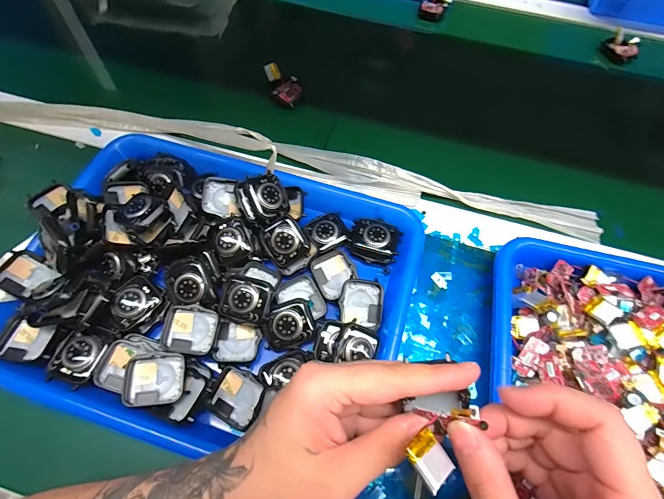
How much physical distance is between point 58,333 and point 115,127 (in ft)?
0.802

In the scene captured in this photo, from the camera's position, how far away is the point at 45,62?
0.952m

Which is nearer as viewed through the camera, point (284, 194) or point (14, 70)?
point (284, 194)

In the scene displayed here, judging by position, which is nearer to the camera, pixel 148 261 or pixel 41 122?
pixel 148 261

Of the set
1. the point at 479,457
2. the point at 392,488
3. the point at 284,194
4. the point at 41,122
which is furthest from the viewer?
the point at 41,122

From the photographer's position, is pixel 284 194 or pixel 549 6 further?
pixel 549 6

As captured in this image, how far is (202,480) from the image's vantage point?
184mm

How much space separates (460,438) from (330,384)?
7.3 centimetres

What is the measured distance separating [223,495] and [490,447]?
0.441 ft

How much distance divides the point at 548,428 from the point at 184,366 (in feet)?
0.805

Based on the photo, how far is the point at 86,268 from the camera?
29.8 cm

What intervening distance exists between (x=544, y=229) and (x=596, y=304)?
0.098 meters

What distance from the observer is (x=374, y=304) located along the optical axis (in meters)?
0.313

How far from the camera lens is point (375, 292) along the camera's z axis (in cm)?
31.4

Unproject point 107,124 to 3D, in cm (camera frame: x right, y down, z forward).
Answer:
(-25.9, -14.4, 40.4)

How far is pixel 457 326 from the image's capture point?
31.7 cm

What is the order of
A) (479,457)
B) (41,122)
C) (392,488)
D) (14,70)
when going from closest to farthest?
(479,457)
(392,488)
(41,122)
(14,70)

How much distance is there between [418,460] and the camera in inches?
6.50

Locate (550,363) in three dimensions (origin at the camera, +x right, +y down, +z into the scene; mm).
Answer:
(167, 87, 267)

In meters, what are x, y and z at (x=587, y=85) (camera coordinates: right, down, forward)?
(0.636, -0.407, 0.870)

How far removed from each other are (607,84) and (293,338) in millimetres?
1028

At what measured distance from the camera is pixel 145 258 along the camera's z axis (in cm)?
31.3

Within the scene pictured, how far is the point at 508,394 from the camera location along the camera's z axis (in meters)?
0.174
